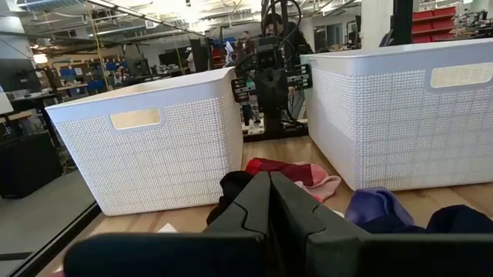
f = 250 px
In gripper-forward terms, how far away is the black garment at (461, 224) from the tips? I need it in millimeters.
Something like 111 mm.
In gripper-forward terms, how far away is the cloth at (306, 174) from the tips? I need it in millimeters.
Something like 303 mm.
In gripper-forward terms, how far away is the purple garment at (373, 203) from the tips? I need it in millimeters.
Something like 182 mm.
how do i move the hand so it points straight at the purple garment at (373, 203), left/right and up/down
I need it in millimeters.
The move is 155 mm to the right and 134 mm down.
Tell me which way, left or right, the TCP should go for the cloth at (306, 174).
From what I can see, right.
So is the black garment at (461, 224) left of the fingers, or right of them?
Right, no doubt.
